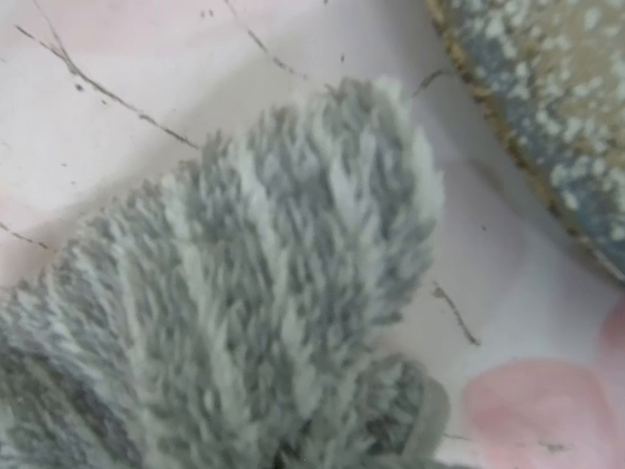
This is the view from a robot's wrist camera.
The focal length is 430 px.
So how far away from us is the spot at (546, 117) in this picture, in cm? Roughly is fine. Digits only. 11
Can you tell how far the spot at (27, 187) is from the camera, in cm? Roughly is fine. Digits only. 11
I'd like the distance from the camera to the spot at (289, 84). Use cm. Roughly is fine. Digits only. 12
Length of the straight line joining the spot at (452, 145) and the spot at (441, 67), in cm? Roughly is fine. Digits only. 2
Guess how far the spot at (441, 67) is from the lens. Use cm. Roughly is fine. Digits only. 12
